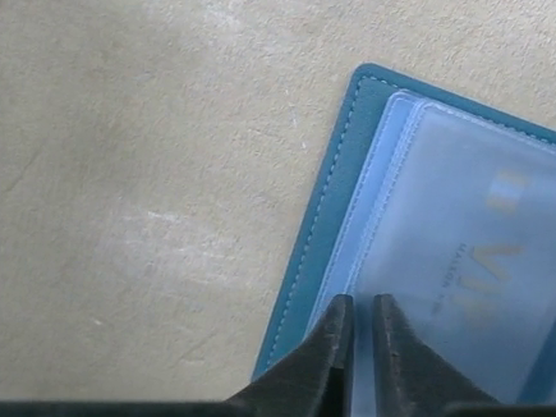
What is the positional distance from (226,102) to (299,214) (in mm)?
37

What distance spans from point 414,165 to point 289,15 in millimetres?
52

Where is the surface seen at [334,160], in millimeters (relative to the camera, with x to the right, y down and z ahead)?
(16, -13, 156)

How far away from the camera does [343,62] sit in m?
0.152

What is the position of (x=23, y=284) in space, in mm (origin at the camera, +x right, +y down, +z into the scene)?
(-77, 24, 184)

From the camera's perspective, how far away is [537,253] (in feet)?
0.475

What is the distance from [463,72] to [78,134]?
0.110 m

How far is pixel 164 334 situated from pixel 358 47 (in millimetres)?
103

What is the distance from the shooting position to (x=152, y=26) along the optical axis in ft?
0.529

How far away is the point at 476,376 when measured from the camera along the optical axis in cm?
15.2

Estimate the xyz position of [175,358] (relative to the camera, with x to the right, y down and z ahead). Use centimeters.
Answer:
(-3.1, 4.7, 17.7)

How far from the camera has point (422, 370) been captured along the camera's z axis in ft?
0.288

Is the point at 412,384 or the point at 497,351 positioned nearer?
the point at 412,384

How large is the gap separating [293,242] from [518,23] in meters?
0.085

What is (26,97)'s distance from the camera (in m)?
0.173

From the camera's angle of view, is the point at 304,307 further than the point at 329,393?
Yes

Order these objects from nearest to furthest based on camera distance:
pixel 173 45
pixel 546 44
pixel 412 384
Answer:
pixel 412 384
pixel 546 44
pixel 173 45

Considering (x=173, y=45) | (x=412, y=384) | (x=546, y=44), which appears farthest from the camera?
(x=173, y=45)

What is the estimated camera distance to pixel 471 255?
5.86 inches

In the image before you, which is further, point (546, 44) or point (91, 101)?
point (91, 101)

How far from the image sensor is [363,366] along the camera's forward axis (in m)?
0.156

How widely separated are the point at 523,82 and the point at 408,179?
1.58 inches

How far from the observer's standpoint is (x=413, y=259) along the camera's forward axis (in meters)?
0.153
